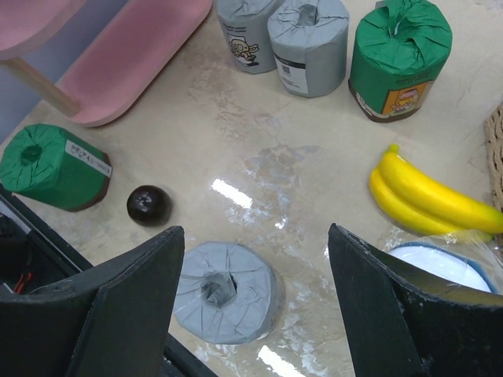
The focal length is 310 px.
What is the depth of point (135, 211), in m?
0.438
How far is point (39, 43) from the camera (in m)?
0.406
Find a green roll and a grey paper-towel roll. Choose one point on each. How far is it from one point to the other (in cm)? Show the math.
Green roll: at (49, 166), depth ≈ 42.5 cm
Grey paper-towel roll: at (308, 29), depth ≈ 40.6 cm
Offset in the image plane ≈ 39.9 cm
Depth offset = 42.5 - 40.6 = 1.9 cm
Total distance = sqrt(offset in the image plane^2 + depth offset^2) = sqrt(39.9^2 + 1.9^2) = 39.9 cm
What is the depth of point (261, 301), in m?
0.297
